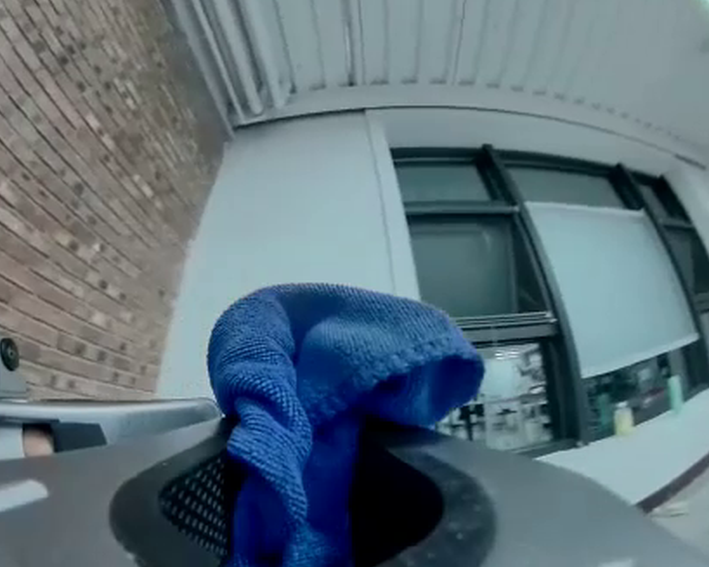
the depth at the spot at (x=538, y=158)?
1) 6.6 feet
2) 40.6 feet
3) 12.0 feet
4) 22.1 feet
1)
What's the z-distance of the spot at (x=330, y=71) from the camera?
1) 7.5 feet
2) 5.3 feet
2)
Distance of the spot at (x=491, y=143) from camera < 3 feet?
1) Yes
2) No
2)
I need to know if the spot at (x=130, y=146) is closer than 5 feet to the camera.
1) No
2) Yes
2)
the depth at the spot at (x=330, y=94)?
1) 5.6 feet
2) 8.4 feet
1)
